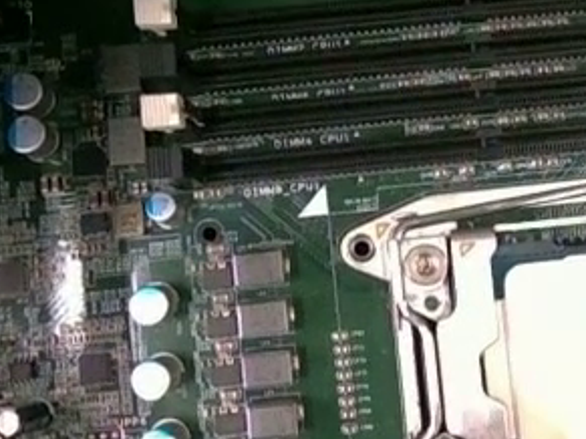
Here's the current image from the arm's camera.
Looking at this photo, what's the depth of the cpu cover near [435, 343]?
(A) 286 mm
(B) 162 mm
(B)
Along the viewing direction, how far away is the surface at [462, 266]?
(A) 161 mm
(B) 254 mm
(A)
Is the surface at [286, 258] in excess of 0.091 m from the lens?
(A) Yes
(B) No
(A)
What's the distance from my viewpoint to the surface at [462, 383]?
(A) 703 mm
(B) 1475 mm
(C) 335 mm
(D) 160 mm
(D)
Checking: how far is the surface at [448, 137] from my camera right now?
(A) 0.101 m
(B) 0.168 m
(B)
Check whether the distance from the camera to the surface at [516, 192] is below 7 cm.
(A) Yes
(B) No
(B)
